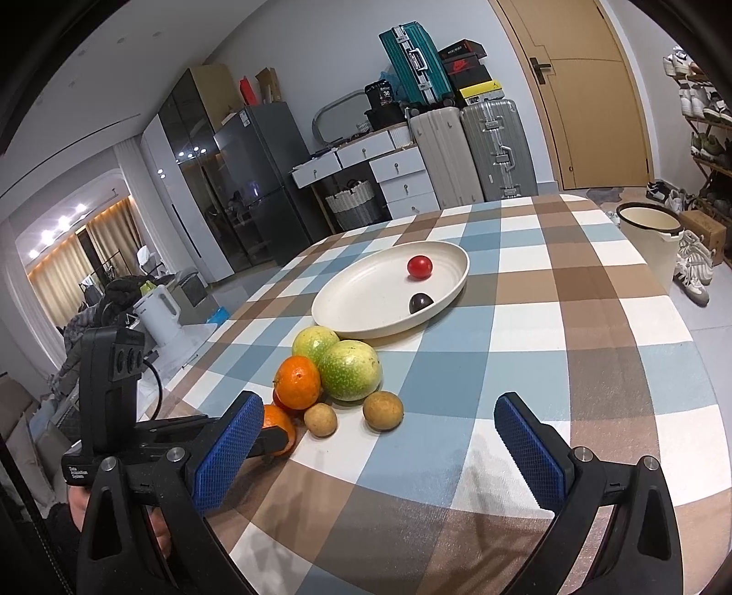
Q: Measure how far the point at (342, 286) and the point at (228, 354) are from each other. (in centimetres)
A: 21.1
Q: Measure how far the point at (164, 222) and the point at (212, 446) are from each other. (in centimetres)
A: 389.7
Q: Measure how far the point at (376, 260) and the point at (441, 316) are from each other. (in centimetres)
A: 17.4
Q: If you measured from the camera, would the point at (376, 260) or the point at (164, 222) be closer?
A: point at (376, 260)
